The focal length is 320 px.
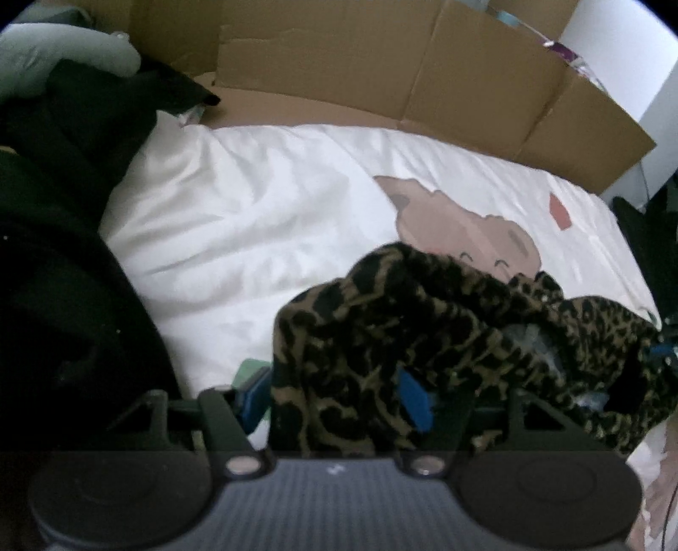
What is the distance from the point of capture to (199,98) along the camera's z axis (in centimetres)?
29.5

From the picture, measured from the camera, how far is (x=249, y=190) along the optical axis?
0.780ft

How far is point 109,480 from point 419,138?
431 mm

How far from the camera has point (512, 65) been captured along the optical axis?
0.30 metres

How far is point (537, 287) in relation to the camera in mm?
244

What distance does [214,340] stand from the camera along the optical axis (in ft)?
0.57

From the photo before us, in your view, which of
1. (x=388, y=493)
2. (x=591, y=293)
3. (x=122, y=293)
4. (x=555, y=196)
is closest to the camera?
(x=388, y=493)

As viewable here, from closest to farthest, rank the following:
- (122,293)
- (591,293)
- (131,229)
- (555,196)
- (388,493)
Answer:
(388,493)
(122,293)
(131,229)
(591,293)
(555,196)

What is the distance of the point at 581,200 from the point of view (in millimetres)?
415

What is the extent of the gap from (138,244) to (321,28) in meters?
0.36

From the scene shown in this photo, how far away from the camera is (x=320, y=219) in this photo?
24.1 centimetres

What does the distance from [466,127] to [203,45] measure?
1.370 ft

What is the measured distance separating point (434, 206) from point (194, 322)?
0.770 feet

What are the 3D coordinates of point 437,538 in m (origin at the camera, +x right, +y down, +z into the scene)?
(0.016, 0.038, 0.038)

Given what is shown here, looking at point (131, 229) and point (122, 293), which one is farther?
point (131, 229)

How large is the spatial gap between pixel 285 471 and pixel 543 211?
462 millimetres

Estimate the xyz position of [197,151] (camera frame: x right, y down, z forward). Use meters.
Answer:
(-0.126, -0.130, 0.239)

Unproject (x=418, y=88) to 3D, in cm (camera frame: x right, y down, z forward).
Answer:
(11.6, -30.0, 36.7)

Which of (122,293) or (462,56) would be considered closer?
(122,293)

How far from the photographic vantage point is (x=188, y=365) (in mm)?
161

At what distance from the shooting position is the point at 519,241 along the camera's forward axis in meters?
0.31

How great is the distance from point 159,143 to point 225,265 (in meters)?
0.14
